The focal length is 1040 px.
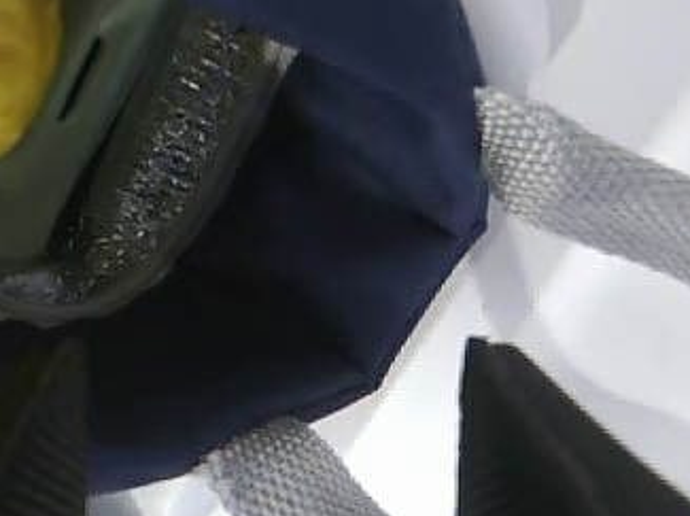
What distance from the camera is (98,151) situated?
0.715ft

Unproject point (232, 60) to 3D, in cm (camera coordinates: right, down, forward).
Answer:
(-2.2, -3.9, 20.5)

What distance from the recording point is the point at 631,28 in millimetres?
221

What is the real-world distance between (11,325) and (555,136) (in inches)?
3.90

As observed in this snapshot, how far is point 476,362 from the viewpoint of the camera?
11.5 centimetres

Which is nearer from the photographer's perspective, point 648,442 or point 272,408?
point 272,408

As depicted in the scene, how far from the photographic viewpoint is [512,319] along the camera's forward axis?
0.247 m

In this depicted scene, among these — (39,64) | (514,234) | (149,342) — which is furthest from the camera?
(514,234)

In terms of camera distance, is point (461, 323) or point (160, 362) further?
point (461, 323)

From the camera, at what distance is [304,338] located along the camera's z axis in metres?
0.195

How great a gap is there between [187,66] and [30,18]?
6.3 cm

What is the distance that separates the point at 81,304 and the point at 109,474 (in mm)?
56

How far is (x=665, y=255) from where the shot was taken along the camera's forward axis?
0.508 ft

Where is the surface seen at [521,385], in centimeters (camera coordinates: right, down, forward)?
(1.8, 1.3, 10.8)

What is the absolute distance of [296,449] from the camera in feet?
0.561

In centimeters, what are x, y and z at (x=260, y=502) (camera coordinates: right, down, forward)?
(-1.4, 3.9, 16.8)

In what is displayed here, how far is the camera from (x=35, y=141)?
193 millimetres

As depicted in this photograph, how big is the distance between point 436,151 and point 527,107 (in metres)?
0.019

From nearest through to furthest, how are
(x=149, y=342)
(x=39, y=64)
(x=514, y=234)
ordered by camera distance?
(x=39, y=64) < (x=149, y=342) < (x=514, y=234)

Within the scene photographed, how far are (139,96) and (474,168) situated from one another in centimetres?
8.3

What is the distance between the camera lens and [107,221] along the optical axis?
22.0 centimetres

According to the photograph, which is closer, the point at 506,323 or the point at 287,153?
the point at 287,153
